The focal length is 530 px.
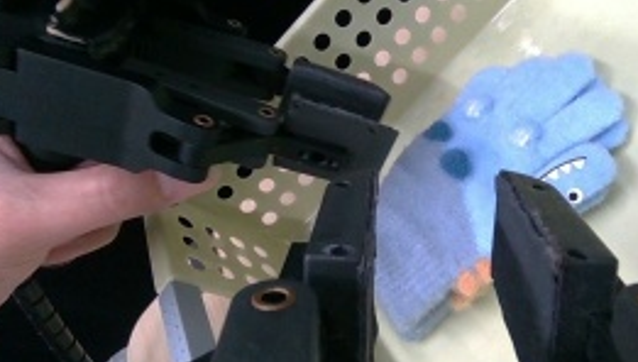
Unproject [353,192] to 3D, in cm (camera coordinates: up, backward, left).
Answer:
(-0.2, -9.3, -0.6)

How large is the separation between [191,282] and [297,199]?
8.8cm

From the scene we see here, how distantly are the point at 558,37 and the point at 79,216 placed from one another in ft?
0.73

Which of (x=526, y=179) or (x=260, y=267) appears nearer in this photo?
(x=526, y=179)

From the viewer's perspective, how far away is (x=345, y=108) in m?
0.21

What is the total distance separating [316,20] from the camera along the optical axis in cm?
25.2

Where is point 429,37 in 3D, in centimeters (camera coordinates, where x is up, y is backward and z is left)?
(7.6, -27.7, -5.9)

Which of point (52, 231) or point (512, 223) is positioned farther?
point (52, 231)

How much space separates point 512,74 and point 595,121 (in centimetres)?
5.0

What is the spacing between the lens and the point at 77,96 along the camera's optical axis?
154 millimetres

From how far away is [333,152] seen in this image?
187 mm

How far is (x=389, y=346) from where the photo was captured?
0.23 metres

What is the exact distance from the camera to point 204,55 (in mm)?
204

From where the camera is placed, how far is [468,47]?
0.29 metres

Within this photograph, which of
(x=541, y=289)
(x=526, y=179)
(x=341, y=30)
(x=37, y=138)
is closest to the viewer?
(x=541, y=289)

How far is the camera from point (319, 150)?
7.34 inches

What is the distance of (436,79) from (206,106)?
0.17m

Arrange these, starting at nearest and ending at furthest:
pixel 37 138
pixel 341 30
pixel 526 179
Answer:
pixel 526 179
pixel 37 138
pixel 341 30

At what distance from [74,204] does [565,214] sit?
0.15m

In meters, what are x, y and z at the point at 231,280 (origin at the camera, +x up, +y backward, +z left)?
(-0.045, -0.248, 0.039)

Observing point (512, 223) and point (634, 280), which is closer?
point (512, 223)

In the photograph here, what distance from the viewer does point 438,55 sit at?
0.28 metres

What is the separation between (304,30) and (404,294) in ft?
0.43
